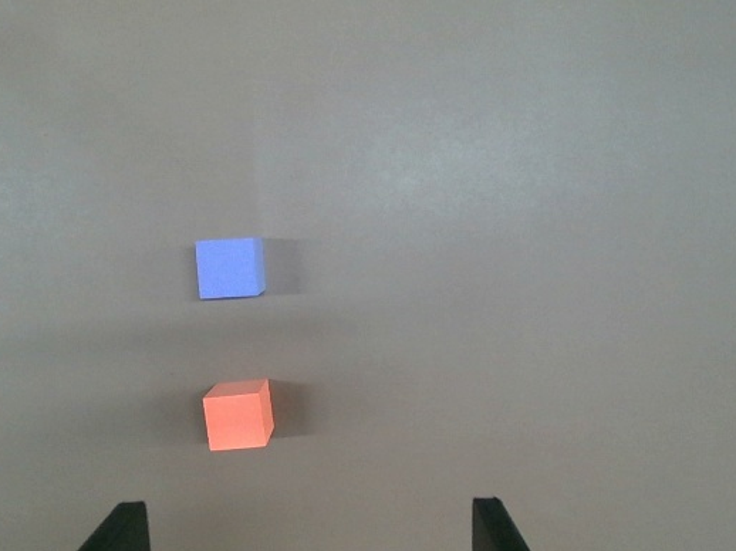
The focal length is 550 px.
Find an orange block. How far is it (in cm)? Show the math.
Position in the image: (237, 406)
Endpoints: (206, 418), (271, 411)
Span in the image = √((271 − 206)² + (418 − 411)²) = 65 px
Actual span ≈ 7.1 cm
Distance from the camera = focal length × actual span ÷ span in the image = 550 × 7.1 ÷ 65 = 60.1 cm
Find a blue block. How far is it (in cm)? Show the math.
Position in the image: (228, 263)
Endpoints: (198, 270), (263, 266)
Span in the image = √((263 − 198)² + (270 − 266)²) = 65 px
Actual span ≈ 6.7 cm
Distance from the camera = focal length × actual span ÷ span in the image = 550 × 6.7 ÷ 65 = 56.7 cm
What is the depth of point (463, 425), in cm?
65.5
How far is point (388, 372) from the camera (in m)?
0.648
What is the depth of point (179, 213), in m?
0.625
